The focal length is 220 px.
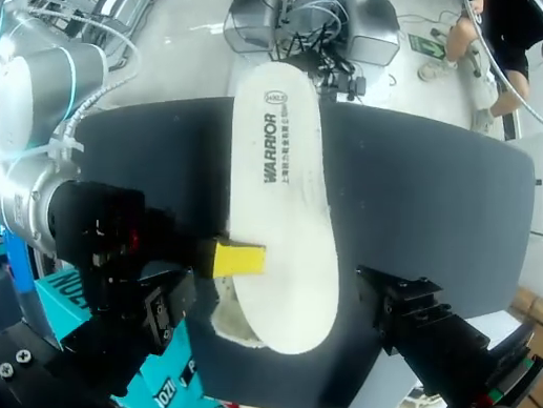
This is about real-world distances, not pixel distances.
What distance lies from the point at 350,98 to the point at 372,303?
0.976 m

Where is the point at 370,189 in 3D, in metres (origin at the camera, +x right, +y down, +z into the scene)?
(0.147, -0.020, 0.309)

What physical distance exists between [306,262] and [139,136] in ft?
1.257

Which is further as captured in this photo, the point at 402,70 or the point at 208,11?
the point at 208,11

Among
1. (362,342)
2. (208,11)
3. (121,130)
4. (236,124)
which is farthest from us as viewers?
(208,11)

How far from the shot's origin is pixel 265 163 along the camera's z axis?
0.158 meters

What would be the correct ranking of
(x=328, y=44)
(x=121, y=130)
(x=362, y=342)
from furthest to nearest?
(x=328, y=44) → (x=121, y=130) → (x=362, y=342)

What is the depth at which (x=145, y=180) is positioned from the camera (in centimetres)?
36.2

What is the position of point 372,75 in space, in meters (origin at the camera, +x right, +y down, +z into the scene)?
(0.490, -0.617, 0.863)

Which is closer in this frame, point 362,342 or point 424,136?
point 424,136

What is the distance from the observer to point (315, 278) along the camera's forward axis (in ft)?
0.541

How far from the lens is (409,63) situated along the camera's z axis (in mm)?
886

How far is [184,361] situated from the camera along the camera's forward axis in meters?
0.345

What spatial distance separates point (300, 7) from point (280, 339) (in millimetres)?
1008

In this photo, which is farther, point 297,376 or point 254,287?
point 297,376

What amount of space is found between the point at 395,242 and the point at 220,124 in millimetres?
336

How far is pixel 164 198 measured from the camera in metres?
0.358

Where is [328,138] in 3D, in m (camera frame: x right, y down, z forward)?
(0.084, -0.097, 0.311)

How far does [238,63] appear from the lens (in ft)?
3.161

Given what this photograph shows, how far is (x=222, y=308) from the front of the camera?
9.69 inches

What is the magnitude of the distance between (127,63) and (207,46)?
0.703 meters

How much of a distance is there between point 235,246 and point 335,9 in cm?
107.4

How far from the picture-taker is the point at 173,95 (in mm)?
1107
